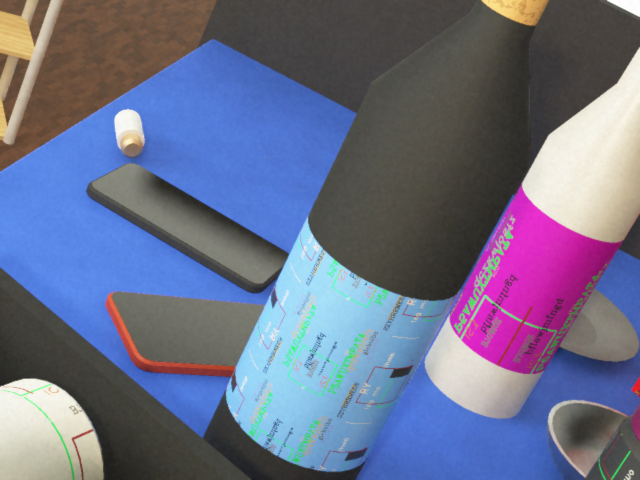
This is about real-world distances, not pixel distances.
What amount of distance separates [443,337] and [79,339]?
333 millimetres

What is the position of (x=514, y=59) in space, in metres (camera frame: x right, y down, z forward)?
(0.091, -0.085, 0.612)

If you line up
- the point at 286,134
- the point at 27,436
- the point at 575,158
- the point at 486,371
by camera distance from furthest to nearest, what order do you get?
the point at 286,134, the point at 486,371, the point at 575,158, the point at 27,436

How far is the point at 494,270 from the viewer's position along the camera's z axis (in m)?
0.864

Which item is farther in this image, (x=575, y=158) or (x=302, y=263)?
(x=575, y=158)

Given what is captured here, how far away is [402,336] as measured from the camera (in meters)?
0.656

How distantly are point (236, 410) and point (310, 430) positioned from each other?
0.150ft

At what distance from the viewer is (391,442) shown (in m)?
0.819

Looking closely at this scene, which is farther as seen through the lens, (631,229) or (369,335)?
(631,229)

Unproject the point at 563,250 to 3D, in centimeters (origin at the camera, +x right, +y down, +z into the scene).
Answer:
(15.6, 0.7, 83.5)

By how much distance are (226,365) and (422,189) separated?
0.236m

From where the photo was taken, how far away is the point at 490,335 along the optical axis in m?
0.870

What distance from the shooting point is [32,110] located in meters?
2.409

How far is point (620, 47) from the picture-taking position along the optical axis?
1.206 meters

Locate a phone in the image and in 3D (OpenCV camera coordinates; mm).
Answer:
(190, 226), at (-93, -10, 934)

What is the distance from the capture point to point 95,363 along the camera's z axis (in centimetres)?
63.0

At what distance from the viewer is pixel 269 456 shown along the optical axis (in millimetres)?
689

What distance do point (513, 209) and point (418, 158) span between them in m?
0.263
